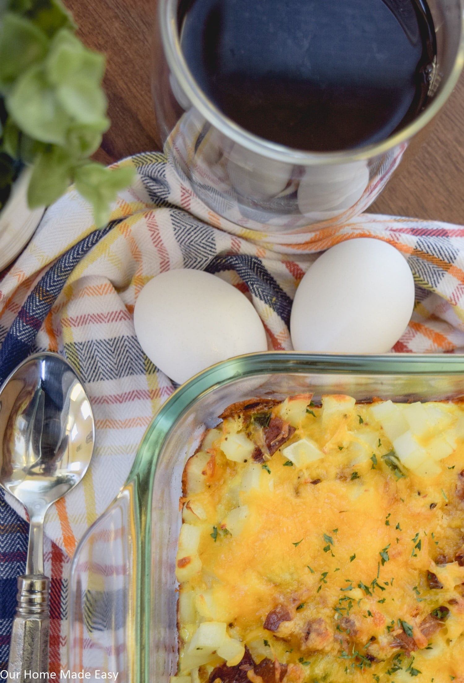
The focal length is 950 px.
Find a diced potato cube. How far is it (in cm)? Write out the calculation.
Location: (302, 452)
Opposite edges: (282, 453), (321, 451)
Apparent size = sqrt((321 - 282)**2 + (453 - 451)**2) = 39 px
Real size ~ 1.7 cm
Depth = focal length * real size / apparent size = 950 * 1.7 / 39 = 41.4 cm
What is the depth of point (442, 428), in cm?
40.9
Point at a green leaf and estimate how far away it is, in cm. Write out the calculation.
Location: (37, 108)
Opposite edges: (20, 76), (57, 144)
Apparent size = sqrt((57 - 20)**2 + (144 - 76)**2) = 77 px
Real size ~ 2.3 cm
Depth = focal length * real size / apparent size = 950 * 2.3 / 77 = 28.4 cm
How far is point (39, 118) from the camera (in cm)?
28.1
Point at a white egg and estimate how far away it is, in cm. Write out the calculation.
Location: (194, 322)
Opposite edges: (134, 315), (264, 332)
Apparent size = sqrt((264 - 134)**2 + (332 - 315)**2) = 131 px
Real size ~ 5.8 cm
Depth = focal length * real size / apparent size = 950 * 5.8 / 131 = 42.1 cm
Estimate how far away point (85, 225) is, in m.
0.427
